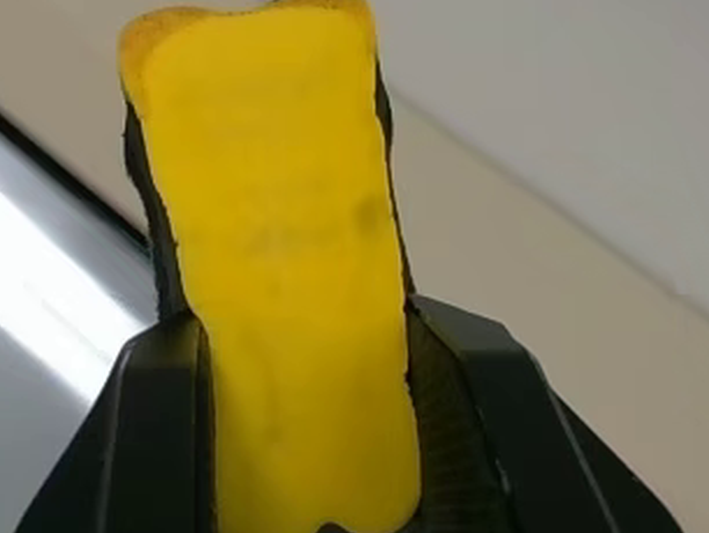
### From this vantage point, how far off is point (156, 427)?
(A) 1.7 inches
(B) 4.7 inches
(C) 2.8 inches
(C)

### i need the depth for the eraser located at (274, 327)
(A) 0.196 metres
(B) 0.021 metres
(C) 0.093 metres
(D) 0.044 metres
(C)

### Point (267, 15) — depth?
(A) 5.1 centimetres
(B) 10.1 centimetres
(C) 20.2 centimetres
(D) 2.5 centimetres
(B)

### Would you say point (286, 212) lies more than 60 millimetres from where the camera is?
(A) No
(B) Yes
(B)

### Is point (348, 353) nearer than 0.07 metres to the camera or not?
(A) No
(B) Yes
(A)

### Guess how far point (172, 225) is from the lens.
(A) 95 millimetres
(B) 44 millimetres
(A)

